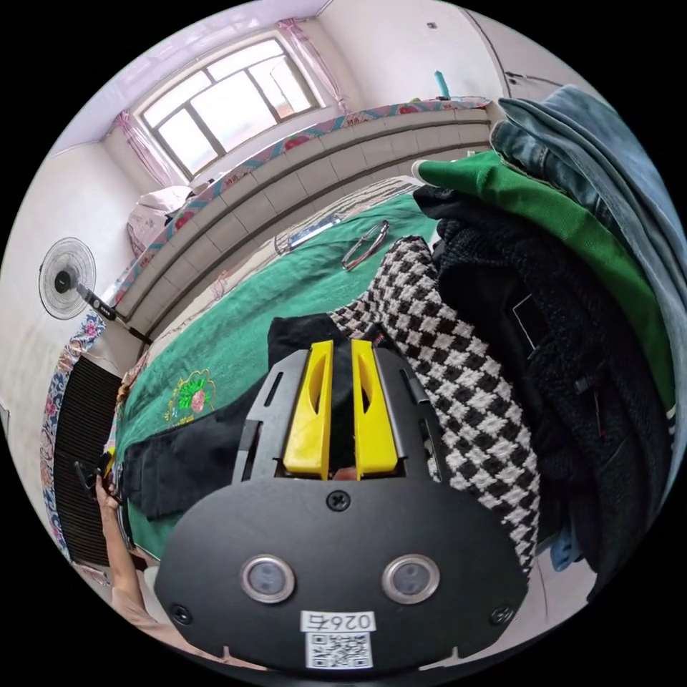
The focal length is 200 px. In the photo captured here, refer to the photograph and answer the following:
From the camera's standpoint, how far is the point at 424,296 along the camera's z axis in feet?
0.680

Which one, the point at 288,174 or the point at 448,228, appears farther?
the point at 288,174

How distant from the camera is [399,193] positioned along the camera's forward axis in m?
0.597

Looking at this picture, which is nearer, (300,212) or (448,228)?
(448,228)

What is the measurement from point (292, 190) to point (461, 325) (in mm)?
1500

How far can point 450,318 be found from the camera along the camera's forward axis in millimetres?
190

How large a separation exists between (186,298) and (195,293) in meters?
0.101

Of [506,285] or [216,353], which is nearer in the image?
[506,285]

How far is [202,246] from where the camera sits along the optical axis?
1145mm

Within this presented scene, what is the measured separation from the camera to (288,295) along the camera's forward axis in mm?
510

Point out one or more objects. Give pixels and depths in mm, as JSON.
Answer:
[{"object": "checked garment", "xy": [458, 373], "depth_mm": 180}]

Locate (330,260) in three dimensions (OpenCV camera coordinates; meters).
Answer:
(-0.040, -0.230, 0.508)

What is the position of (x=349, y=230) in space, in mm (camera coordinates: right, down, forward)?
(10, -340, 529)

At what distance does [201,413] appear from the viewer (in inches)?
16.74

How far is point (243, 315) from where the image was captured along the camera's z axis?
532 mm

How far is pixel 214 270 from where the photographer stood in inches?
51.71

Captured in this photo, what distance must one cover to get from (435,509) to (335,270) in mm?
518

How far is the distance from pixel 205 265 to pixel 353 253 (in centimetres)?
139.0
